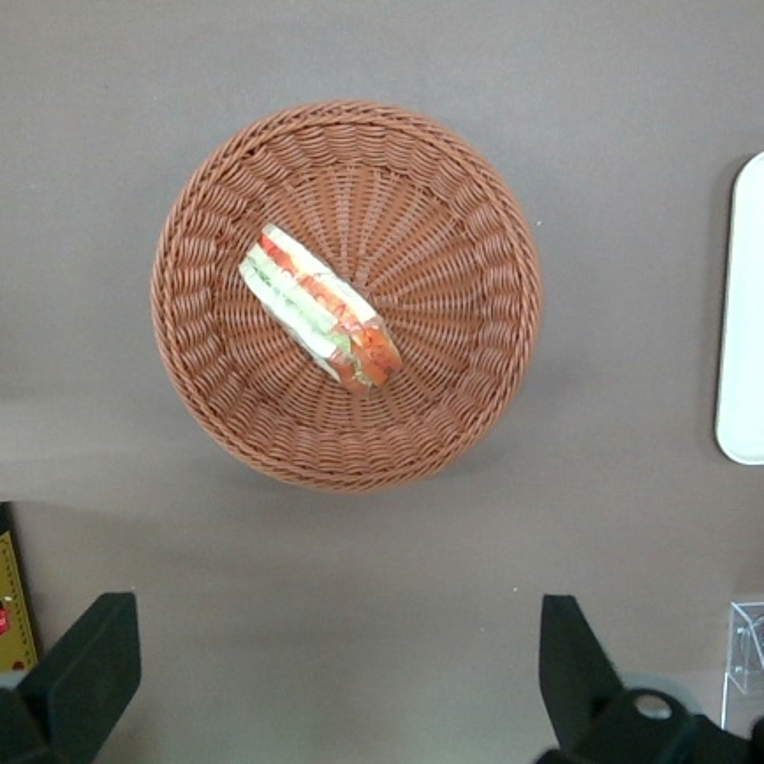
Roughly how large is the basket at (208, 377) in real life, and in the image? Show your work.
Physical span ≈ 29.2 cm
Edge pixels: (152, 296), (541, 296)
Apparent span = 541 - 152 = 389 px
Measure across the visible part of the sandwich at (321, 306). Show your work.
Physical span ≈ 5.0 cm
Edge pixels: (294, 335), (346, 282)
Apparent span = √((346 - 294)² + (335 - 282)²) = 74 px
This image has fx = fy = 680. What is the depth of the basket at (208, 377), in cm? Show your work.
Depth = focal length × physical span / apparent span = 680 × 29.2 / 389 = 51.0 cm
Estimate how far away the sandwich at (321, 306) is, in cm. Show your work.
Depth = focal length × physical span / apparent span = 680 × 5.0 / 74 = 45.9 cm
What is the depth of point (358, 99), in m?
0.533
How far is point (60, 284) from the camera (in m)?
0.560
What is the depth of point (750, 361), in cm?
58.2
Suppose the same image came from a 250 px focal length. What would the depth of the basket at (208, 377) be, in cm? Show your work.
Depth = focal length × physical span / apparent span = 250 × 29.2 / 389 = 18.8 cm
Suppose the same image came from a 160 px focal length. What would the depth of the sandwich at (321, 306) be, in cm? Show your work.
Depth = focal length × physical span / apparent span = 160 × 5.0 / 74 = 10.8 cm
